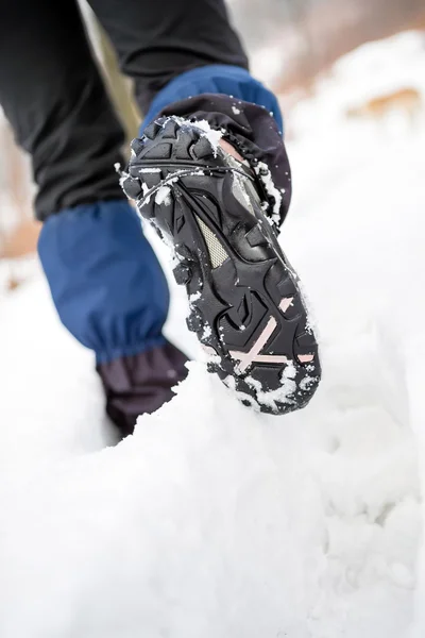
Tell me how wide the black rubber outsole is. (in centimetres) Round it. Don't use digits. nine centimetres
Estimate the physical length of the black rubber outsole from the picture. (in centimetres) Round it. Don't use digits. twenty-seven centimetres
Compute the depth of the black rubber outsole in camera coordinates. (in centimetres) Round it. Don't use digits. fifty-eight centimetres
